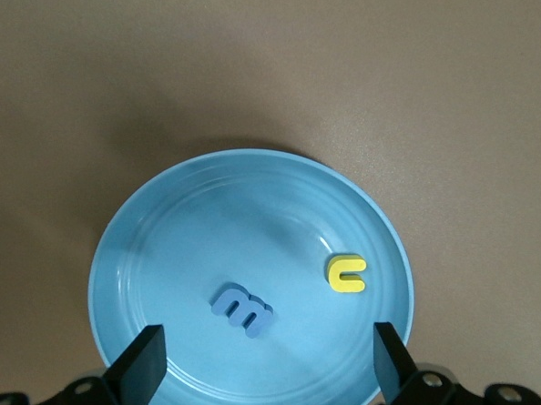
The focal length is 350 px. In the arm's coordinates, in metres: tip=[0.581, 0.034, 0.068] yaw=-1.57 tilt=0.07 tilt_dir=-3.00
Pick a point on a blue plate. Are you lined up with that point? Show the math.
Blue plate: pixel (272, 217)
Going straight down, the gripper lands at: (274, 271)
Gap right in the picture ≈ -0.001 m
Gap up in the picture ≈ 0.037 m
Picture right, in the arm's axes = (cos(yaw), sin(yaw)) = (cos(-1.57), sin(-1.57)) = (0.001, -1.000)
Picture up, in the arm's axes = (-sin(yaw), cos(yaw)) = (1.000, 0.001)
Move = gap right * picture right + gap up * picture up = -0.001 * (0.001, -1.000) + 0.037 * (1.000, 0.001) = (0.037, 0.001) m
Goal = tip + move = (0.581, 0.034) + (0.037, 0.001) = (0.618, 0.035) m
Length of the move = sqrt(0.037^2 + 0.001^2) = 0.037 m
Lined up (within 0.02 m)? 0.037 >= 0.02, so no
